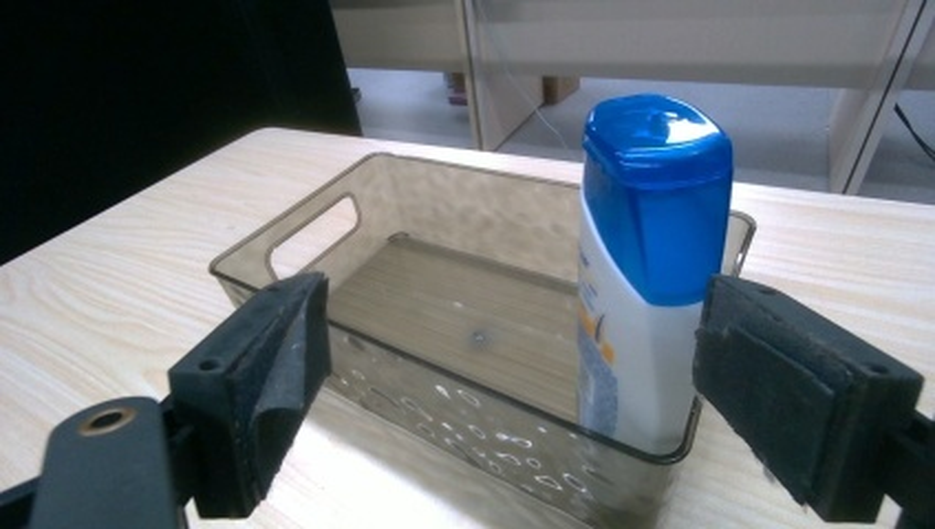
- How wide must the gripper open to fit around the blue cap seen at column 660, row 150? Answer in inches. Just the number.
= 1.4
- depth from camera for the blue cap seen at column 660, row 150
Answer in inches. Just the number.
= 4.5
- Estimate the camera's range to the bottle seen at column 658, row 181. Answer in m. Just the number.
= 0.114
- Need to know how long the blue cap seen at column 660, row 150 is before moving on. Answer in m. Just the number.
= 0.059
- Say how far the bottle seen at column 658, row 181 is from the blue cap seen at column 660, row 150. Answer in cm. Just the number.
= 0.8
